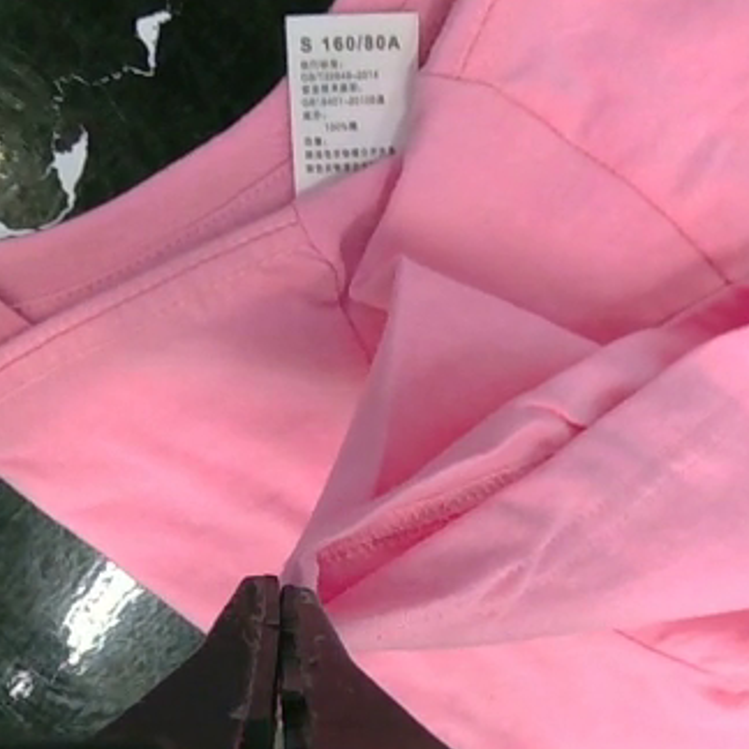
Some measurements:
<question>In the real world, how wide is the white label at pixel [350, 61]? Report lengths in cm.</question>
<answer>2.7 cm</answer>
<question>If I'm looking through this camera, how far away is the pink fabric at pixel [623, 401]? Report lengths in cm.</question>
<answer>21.3 cm</answer>
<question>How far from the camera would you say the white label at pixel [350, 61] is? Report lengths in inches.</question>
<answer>8.0 in</answer>
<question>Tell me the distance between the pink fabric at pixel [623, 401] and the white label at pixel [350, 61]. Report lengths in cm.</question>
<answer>10.1 cm</answer>
